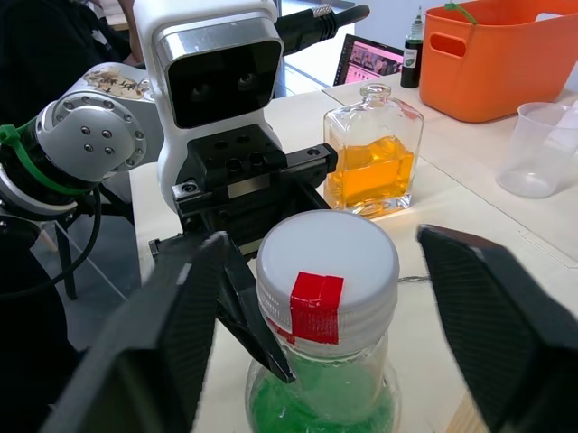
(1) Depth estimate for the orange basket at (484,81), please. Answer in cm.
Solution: About 52.3 centimetres.
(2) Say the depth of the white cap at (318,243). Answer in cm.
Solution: Maybe 8.6 centimetres.
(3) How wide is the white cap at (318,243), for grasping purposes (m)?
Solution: About 0.031 metres.
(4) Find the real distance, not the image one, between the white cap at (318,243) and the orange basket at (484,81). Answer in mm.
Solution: 562 millimetres or so.
